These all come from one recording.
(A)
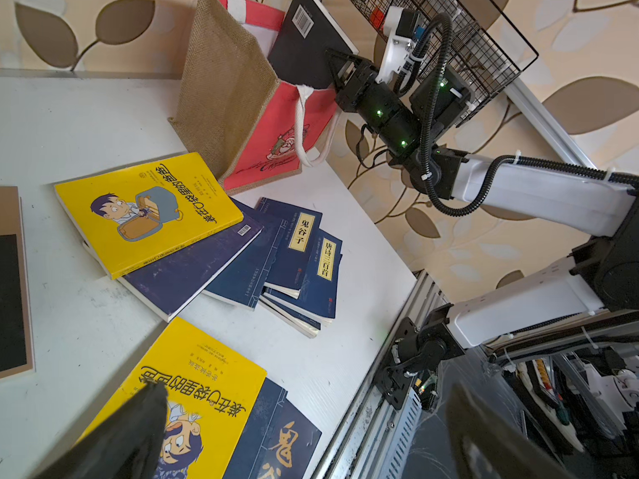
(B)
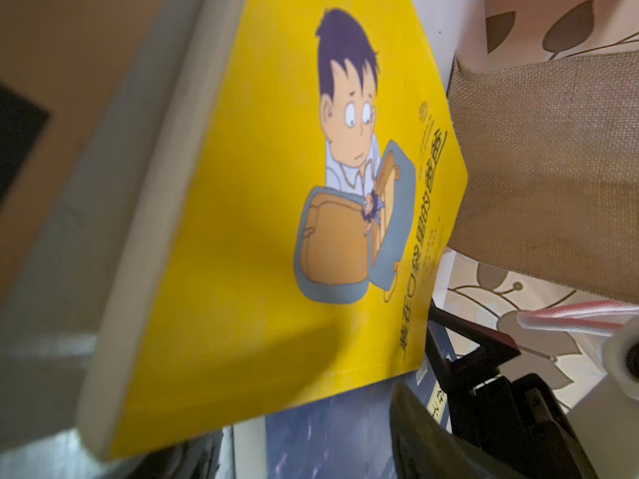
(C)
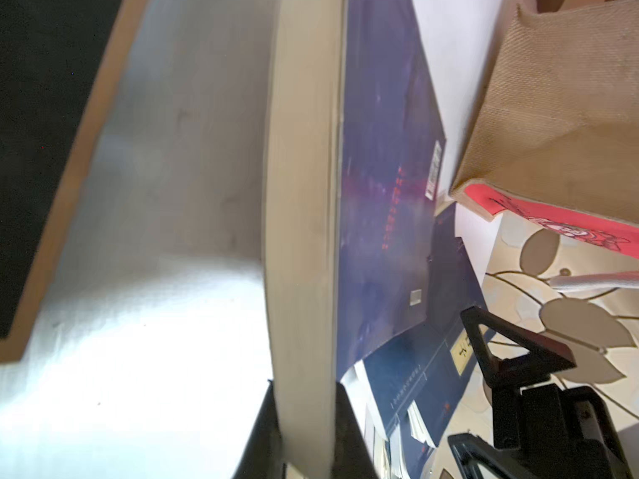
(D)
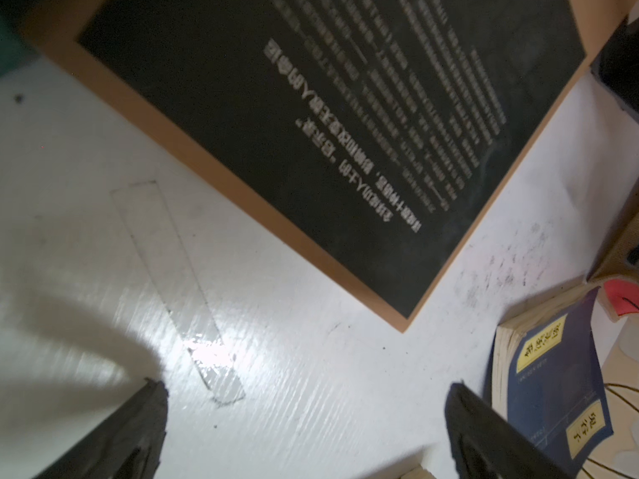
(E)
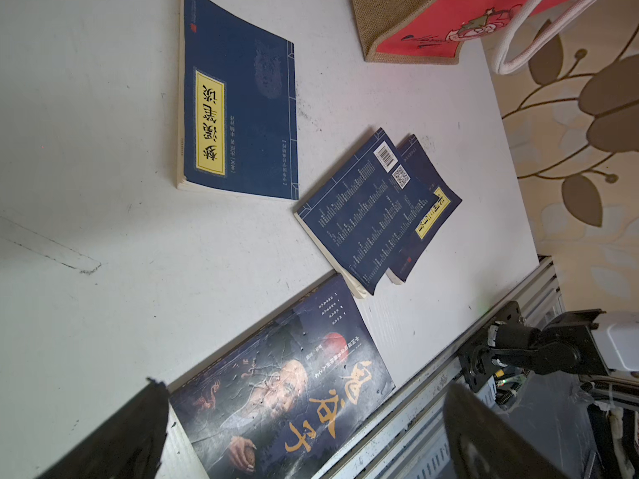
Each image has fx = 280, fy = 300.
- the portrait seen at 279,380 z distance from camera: 11.1 inches
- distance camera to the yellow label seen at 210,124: 10.7 inches
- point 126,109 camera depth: 9.8 inches
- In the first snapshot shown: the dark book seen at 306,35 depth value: 20.4 inches
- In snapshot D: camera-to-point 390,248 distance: 4.6 inches
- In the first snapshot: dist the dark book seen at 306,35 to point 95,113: 15.3 inches
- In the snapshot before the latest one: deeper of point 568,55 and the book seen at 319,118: Point 568,55
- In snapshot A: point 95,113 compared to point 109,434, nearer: Point 109,434
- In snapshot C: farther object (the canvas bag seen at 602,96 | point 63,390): The canvas bag seen at 602,96
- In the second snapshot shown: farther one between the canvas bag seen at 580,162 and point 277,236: The canvas bag seen at 580,162
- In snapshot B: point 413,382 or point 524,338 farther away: Point 524,338
